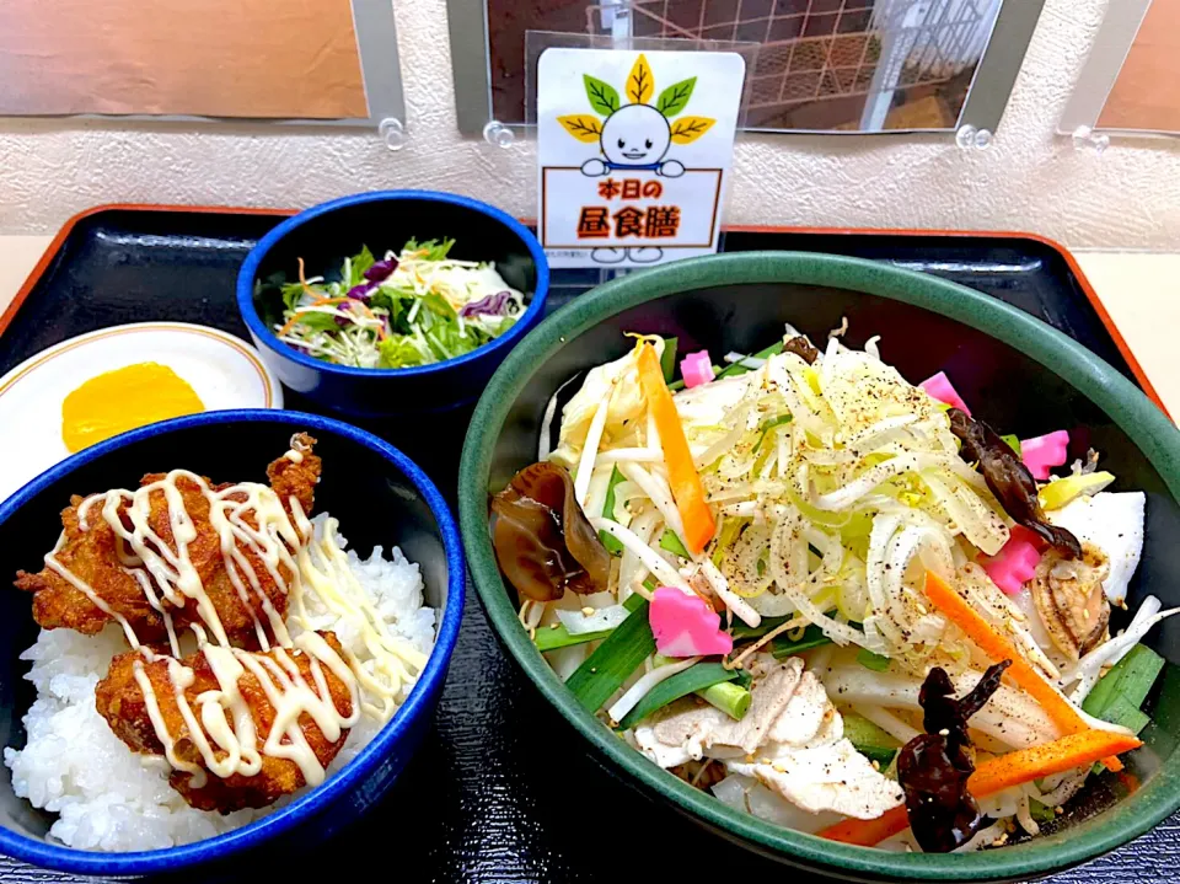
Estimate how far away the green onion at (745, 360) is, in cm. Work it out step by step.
Endpoints: (719, 368), (781, 352)
Actual size ≈ 2.2 cm
Apparent size = √((781 − 719)² + (368 − 352)²) = 64 px
Focal length ≈ 980 px
Depth = focal length × actual size ÷ apparent size = 980 × 2.2 ÷ 64 = 33.7 cm
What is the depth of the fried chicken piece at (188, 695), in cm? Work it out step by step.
Endpoints: (103, 718), (355, 693)
Actual size ≈ 6.4 cm
Apparent size = √((355 − 103)² + (718 − 693)²) = 253 px
Depth = focal length × actual size ÷ apparent size = 980 × 6.4 ÷ 253 = 24.8 cm
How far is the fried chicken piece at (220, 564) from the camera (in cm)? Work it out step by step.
Endpoints: (15, 586), (314, 503)
Actual size ≈ 8.6 cm
Apparent size = √((314 − 15)² + (586 − 503)²) = 310 px
Depth = focal length × actual size ÷ apparent size = 980 × 8.6 ÷ 310 = 27.2 cm
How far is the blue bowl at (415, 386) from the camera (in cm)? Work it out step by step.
Endpoints: (236, 302), (547, 302)
Actual size ≈ 12.6 cm
Apparent size = 547 − 236 = 311 px
Depth = focal length × actual size ÷ apparent size = 980 × 12.6 ÷ 311 = 39.7 cm
